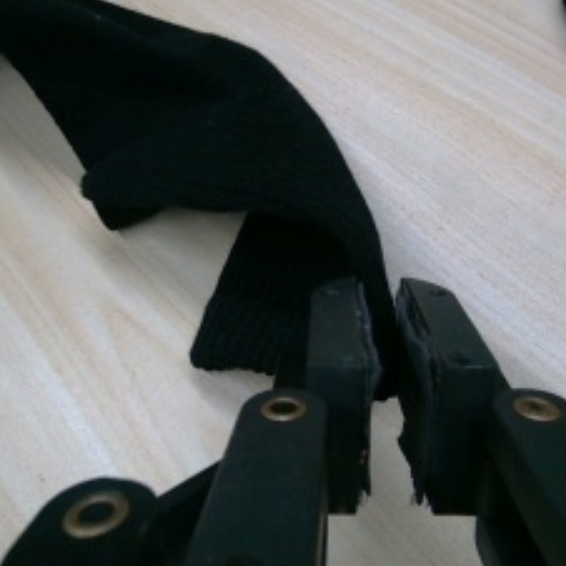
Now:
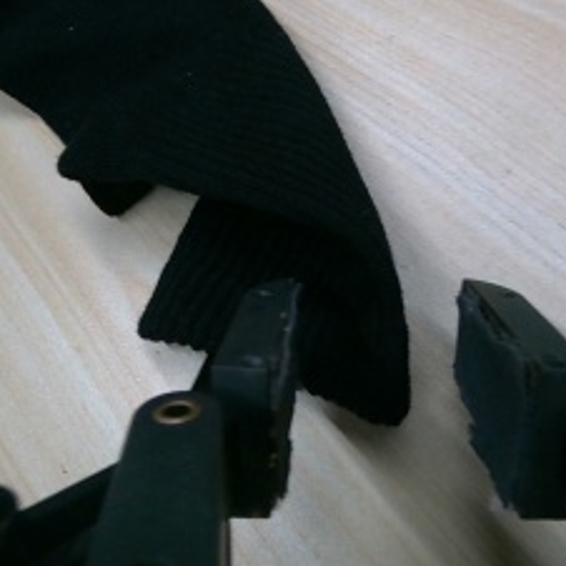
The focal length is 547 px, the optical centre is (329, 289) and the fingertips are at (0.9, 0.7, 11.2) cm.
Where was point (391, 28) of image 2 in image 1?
[347, 102]
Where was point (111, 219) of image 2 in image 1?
[97, 250]
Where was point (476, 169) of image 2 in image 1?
[414, 225]
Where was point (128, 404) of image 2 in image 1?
[106, 421]
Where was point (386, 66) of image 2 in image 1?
[342, 134]
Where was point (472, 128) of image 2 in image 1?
[411, 191]
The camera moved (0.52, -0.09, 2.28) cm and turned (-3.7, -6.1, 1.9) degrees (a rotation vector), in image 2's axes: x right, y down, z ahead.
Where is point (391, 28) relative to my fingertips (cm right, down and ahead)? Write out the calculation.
Same point in image 1: (347, 102)
Lens distortion: small
Without the rotation = (347, 102) rotated by (3.7, 6.1, -1.9) degrees = (400, 58)
Shift in y = 58 - 28 = 30 px
Pixels from centre = 58 - 289 = -231 px
Depth = (focal length · move down - pixels from centre · move ahead) / shift = (547 · (-0.09) - (-231) · 2.28) / 30 = (-49.23 - (-526.68)) / 30 = 477.45 / 30 = 15.9 cm
Right of the camera = (x - centre x) · depth / focal length = (391 - 329) · 15.9 / 547 = 1.8 cm
Down from the camera = (y - centre y) · depth / focal length = (28 - 289) · 15.9 / 547 = -7.6 cm
From the fingertips = (right, down, depth) - fingertips = (1.8, -7.6, 15.9) - (0.9, 0.7, 11.2) = (0.9, -8.3, 4.7) cm
Between the fingers? no
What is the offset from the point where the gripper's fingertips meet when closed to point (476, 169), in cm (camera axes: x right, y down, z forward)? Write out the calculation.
Same point in image 1: (414, 225)
Lens distortion: small
Without the rotation = (414, 225) rotated by (3.7, 6.1, -1.9) degrees = (473, 183)
Shift in y = 183 - 169 = 14 px
Pixels from centre = 183 - 289 = -106 px
Depth = (focal length · move down - pixels from centre · move ahead) / shift = (547 · (-0.09) - (-106) · 2.28) / 14 = (-49.23 - (-241.68)) / 14 = 192.45 / 14 = 13.7 cm
Right of the camera = (x - centre x) · depth / focal length = (476 - 329) · 13.7 / 547 = 3.7 cm
Down from the camera = (y - centre y) · depth / focal length = (169 - 289) · 13.7 / 547 = -3.0 cm
From the fingertips = (right, down, depth) - fingertips = (3.7, -3.0, 13.7) - (0.9, 0.7, 11.2) = (2.8, -3.7, 2.5) cm
Between the fingers? no
